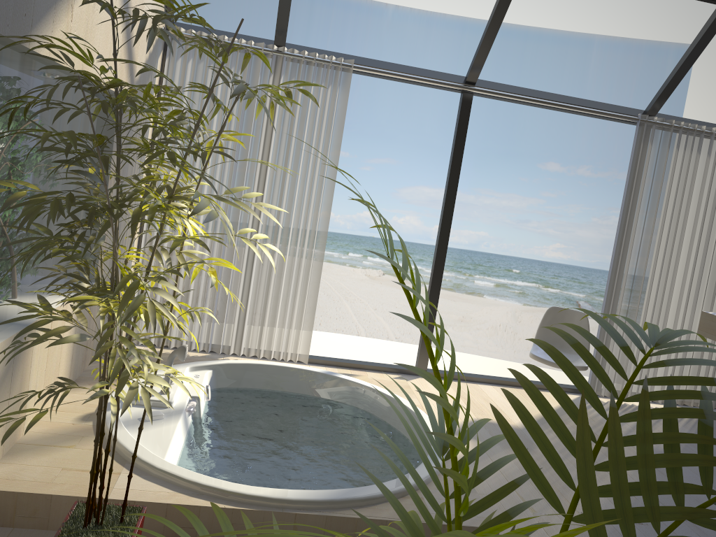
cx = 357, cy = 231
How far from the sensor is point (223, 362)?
3.59 m

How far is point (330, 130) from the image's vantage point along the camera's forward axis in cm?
410

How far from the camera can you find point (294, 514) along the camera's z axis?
2172 millimetres

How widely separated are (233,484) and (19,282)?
1.08 m

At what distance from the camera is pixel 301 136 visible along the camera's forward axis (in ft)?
13.4

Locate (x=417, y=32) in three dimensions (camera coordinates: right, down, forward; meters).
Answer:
(1.39, -4.64, 14.44)

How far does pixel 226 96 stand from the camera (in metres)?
4.00

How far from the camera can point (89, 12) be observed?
8.14 ft

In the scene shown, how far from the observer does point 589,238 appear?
1442 cm

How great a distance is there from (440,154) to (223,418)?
39.8 feet

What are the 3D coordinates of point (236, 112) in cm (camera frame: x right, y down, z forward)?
(-80, -78, 407)

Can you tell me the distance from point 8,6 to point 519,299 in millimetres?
14027

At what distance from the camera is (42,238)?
151 centimetres

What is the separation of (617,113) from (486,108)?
10458 mm

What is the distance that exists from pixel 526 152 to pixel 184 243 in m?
13.6

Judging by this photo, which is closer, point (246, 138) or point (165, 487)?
point (165, 487)

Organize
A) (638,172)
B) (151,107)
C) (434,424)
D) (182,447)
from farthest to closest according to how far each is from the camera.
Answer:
(638,172) > (182,447) > (151,107) > (434,424)

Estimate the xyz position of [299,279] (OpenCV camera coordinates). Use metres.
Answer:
(-0.39, 0.32, 4.17)

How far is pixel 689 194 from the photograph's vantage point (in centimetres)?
451

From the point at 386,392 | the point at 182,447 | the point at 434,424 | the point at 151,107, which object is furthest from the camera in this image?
the point at 386,392

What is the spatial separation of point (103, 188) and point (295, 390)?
1.58 metres

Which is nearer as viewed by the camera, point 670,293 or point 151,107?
point 151,107

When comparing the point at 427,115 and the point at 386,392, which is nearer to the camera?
the point at 386,392
